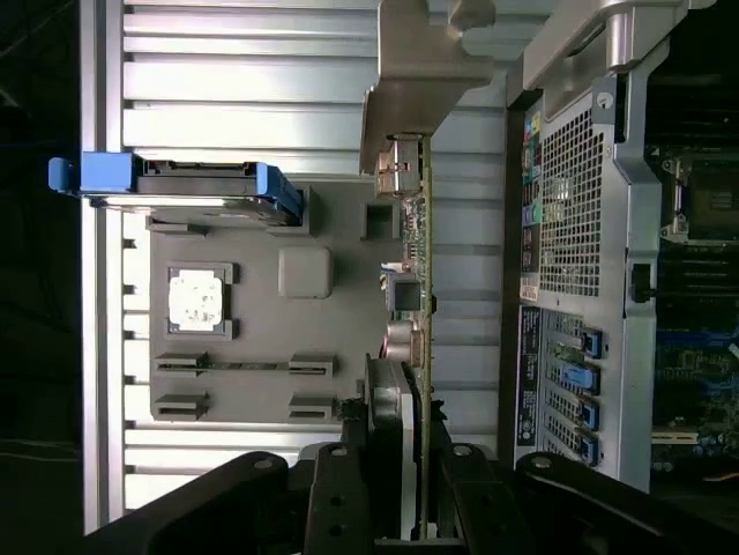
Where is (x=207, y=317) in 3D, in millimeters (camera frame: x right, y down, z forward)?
(-132, 28, 373)

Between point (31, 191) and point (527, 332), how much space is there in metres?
1.405

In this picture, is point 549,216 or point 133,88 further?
point 133,88

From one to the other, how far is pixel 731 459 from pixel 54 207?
4.928 feet

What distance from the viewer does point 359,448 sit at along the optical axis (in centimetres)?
11.3

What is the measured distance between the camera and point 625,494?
8.9 centimetres

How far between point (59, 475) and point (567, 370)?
1506mm

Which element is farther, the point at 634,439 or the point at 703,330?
the point at 703,330

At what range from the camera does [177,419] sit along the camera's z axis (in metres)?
0.371

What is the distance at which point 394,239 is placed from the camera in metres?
0.386

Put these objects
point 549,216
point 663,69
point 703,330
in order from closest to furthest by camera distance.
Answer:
point 549,216 < point 663,69 < point 703,330

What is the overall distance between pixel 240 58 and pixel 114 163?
20.5 cm

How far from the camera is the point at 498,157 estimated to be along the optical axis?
0.389 m

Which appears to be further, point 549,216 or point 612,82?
point 549,216

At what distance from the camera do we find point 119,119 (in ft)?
1.277

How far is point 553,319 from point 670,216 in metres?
0.133

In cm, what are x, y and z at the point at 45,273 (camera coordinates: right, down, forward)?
(-89.9, -2.7, 125.3)

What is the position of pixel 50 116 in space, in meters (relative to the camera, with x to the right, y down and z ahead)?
(-0.878, -0.460, 1.240)

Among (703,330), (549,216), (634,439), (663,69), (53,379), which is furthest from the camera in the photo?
(53,379)

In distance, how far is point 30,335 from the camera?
1.262 meters

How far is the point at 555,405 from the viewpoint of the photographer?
13.84 inches

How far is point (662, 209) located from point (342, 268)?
0.889ft

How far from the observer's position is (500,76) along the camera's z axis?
0.385 m
